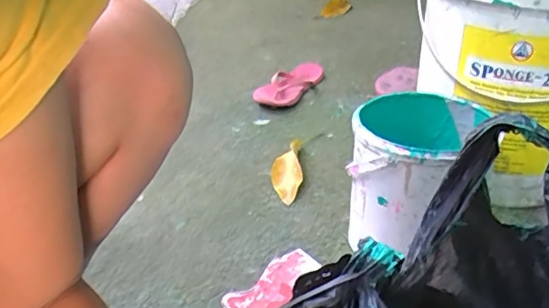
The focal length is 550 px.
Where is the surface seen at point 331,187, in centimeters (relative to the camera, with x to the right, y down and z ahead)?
(9.3, 5.5, 89.5)

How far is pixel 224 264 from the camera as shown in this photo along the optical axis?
75.3cm

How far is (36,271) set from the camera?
0.31m

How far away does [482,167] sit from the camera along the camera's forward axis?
39.7 cm

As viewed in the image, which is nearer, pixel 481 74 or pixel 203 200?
pixel 481 74

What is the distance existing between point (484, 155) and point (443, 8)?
0.45 meters

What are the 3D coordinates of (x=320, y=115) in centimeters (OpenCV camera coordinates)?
(9.8, -8.1, 116.0)

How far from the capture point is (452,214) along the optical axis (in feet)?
1.35

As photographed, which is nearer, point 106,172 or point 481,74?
point 106,172

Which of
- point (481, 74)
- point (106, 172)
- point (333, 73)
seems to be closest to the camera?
point (106, 172)

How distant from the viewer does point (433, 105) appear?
2.588 feet

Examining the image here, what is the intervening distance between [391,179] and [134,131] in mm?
373

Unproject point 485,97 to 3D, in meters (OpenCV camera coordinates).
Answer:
(0.298, -0.080, 0.773)

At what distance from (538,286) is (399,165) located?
21.9 cm

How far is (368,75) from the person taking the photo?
131.6cm

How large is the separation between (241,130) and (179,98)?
0.70 metres

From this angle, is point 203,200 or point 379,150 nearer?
point 379,150

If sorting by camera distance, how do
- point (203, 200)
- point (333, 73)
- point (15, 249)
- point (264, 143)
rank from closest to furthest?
point (15, 249)
point (203, 200)
point (264, 143)
point (333, 73)

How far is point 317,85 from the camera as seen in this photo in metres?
1.26

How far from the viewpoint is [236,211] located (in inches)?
33.32

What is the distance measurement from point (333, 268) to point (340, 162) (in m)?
0.60

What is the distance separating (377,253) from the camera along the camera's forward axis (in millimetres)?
389

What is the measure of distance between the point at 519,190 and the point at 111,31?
0.69 meters
